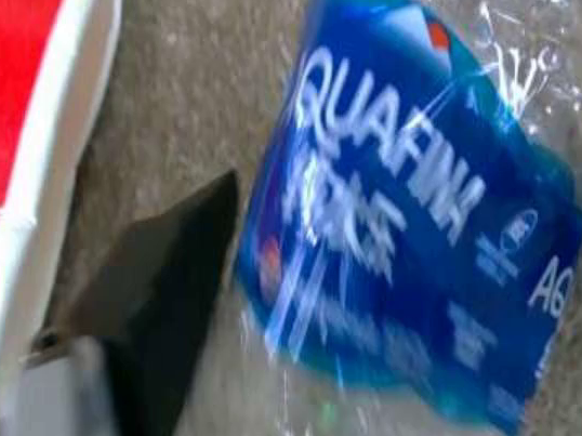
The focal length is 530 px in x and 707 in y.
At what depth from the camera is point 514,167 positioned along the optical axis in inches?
3.72

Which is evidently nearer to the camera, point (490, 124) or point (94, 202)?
point (490, 124)

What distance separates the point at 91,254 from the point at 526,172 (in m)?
0.13

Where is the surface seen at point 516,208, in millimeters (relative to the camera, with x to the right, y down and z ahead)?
(44, -1, 96)

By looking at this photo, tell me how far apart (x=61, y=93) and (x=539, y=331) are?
0.374 feet

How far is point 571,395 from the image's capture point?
133 mm

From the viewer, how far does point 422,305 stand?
0.10m

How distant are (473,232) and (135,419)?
2.51 inches

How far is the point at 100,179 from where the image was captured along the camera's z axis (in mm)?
171

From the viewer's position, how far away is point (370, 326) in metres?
0.10

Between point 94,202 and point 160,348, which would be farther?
point 94,202

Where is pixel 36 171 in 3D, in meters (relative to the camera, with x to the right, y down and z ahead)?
(-0.057, -0.008, 0.128)

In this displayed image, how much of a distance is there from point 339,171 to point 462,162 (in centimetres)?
2.3

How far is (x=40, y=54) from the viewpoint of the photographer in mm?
130

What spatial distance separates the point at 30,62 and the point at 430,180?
0.10 meters

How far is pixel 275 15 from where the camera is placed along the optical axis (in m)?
0.15

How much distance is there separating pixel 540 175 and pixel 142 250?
0.08 meters

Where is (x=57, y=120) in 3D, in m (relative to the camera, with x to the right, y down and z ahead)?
(-0.053, -0.017, 0.129)

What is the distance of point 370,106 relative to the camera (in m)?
0.10

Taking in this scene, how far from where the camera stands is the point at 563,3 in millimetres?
118
